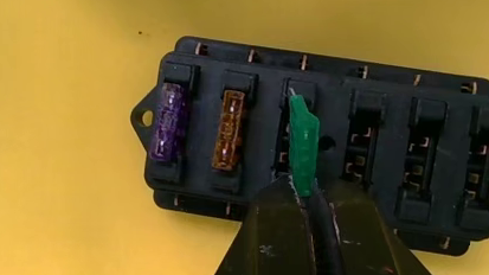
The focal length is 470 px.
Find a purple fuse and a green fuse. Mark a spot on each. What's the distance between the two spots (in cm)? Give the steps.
Purple fuse: pixel (171, 121), depth ≈ 11.3 cm
Green fuse: pixel (304, 126), depth ≈ 10.2 cm
Offset in the image plane ≈ 3.2 cm
Depth offset = 11.3 - 10.2 = 1.1 cm
Distance = √(offset in the image plane² + depth offset²) = √(3.2² + 1.1²) = 3.4 cm
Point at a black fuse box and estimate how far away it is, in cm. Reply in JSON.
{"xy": [416, 135], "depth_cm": 11.4}
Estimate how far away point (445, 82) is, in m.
0.121
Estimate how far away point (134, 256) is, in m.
0.137
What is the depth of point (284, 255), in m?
0.068
